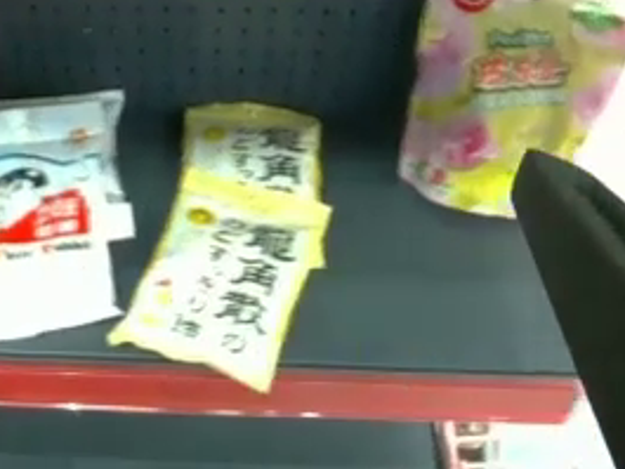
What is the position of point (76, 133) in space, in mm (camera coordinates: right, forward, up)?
(-216, 689, 93)

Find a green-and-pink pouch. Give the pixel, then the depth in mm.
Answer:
(501,83), 703 mm

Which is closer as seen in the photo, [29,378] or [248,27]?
[29,378]

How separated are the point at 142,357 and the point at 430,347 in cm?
23.9

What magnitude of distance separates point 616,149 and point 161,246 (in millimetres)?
433

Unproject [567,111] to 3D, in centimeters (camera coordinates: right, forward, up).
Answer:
(21.2, 71.8, 10.6)

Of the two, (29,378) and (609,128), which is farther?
(609,128)

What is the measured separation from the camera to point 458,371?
2.214 feet

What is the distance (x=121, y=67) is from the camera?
2.428 ft

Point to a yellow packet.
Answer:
(227, 248)

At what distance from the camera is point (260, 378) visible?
61.0cm

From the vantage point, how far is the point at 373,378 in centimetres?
66.1

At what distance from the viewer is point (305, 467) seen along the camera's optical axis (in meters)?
1.00

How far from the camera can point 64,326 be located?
2.028 ft

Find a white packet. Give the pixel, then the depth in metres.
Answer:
[31, 225], 0.636 metres

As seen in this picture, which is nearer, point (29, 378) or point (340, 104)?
point (29, 378)

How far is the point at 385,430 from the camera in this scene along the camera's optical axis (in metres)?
1.05

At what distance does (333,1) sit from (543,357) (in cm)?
35.2

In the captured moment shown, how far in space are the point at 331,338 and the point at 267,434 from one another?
15.52 inches

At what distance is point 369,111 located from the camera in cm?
81.5
